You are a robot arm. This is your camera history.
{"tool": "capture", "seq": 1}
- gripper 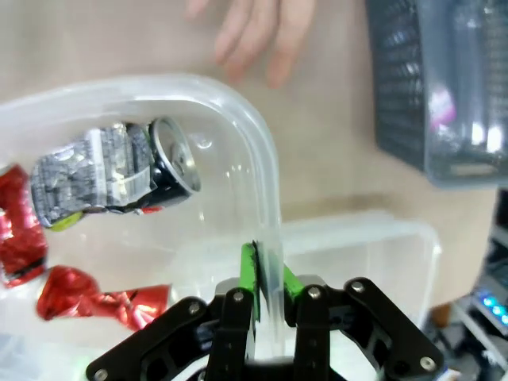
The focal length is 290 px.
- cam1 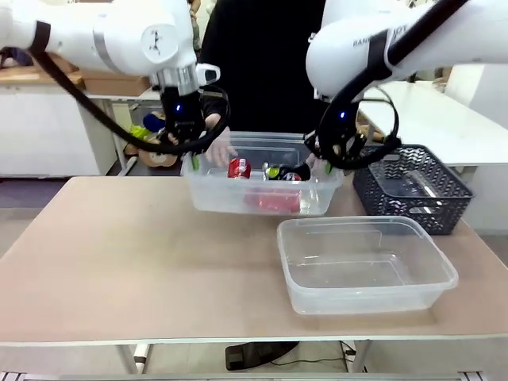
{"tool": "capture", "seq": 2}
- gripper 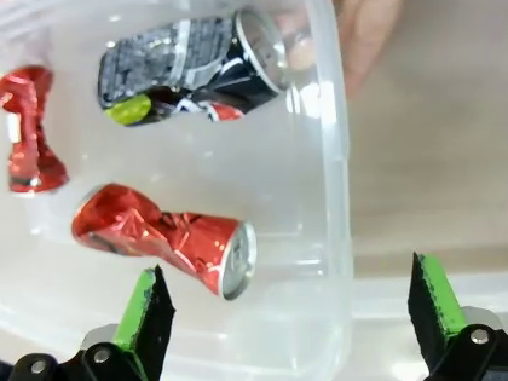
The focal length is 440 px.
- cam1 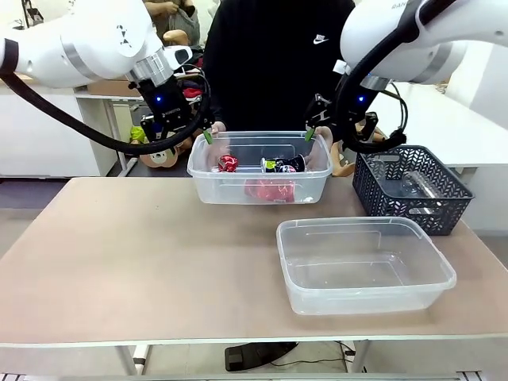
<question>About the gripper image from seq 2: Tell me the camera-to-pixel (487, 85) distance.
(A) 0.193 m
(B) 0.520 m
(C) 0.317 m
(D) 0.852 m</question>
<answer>C</answer>
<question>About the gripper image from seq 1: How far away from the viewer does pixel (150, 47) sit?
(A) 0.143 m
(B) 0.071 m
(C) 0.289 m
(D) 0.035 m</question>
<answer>C</answer>
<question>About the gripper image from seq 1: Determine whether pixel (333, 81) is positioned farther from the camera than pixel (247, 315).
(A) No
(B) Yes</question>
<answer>B</answer>
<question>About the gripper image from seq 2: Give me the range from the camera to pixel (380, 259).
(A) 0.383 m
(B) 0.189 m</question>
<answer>A</answer>
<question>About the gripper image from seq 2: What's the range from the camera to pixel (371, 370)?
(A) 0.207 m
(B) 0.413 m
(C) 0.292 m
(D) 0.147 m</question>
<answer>B</answer>
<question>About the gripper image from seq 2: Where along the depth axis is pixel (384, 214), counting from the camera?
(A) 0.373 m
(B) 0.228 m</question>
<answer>A</answer>
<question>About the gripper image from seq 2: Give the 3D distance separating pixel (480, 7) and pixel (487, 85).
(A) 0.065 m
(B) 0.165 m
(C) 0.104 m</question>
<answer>A</answer>
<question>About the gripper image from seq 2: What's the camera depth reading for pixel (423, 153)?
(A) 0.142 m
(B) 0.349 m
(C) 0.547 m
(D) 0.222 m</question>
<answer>B</answer>
